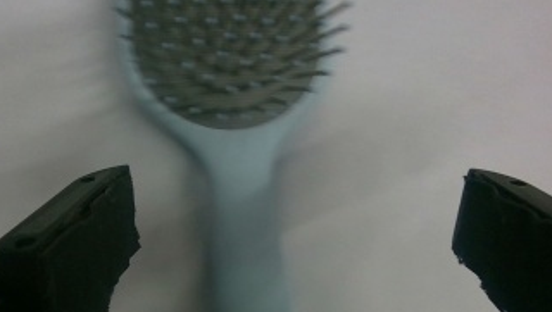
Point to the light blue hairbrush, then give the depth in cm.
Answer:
[240,138], 13.0 cm

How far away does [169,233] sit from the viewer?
0.432 ft

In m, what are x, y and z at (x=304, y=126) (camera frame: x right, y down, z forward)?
(0.011, -0.011, 0.144)

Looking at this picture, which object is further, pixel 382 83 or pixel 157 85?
pixel 382 83

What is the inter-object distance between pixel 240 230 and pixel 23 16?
10.8 cm

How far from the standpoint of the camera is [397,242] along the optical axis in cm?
14.7

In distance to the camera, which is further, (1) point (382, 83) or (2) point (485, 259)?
(1) point (382, 83)

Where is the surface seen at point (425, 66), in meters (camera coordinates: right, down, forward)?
(0.060, -0.036, 0.155)

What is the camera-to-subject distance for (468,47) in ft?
0.523

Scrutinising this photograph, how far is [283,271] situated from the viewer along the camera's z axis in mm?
138

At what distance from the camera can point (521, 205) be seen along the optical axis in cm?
7.6

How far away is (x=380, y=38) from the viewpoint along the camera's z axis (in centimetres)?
15.2

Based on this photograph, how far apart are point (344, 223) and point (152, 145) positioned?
0.077 metres

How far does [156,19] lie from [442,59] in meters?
0.113

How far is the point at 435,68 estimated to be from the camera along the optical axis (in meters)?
0.156

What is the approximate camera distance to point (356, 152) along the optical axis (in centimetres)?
14.7

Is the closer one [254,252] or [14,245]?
[14,245]
